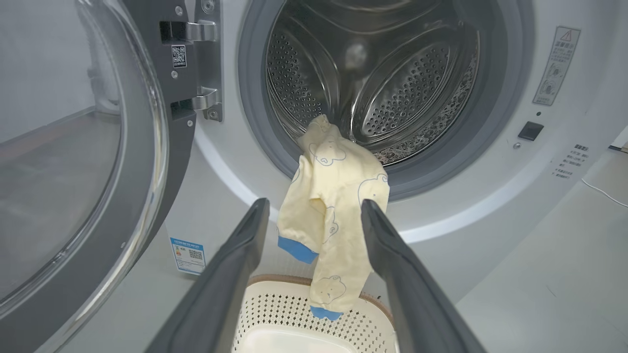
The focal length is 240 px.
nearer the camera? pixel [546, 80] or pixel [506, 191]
Pixel [546, 80].

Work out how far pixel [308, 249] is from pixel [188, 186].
21.4 centimeters.

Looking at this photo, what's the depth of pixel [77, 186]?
18.6 centimeters.

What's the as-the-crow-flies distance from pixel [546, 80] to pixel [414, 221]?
24.1 centimeters.

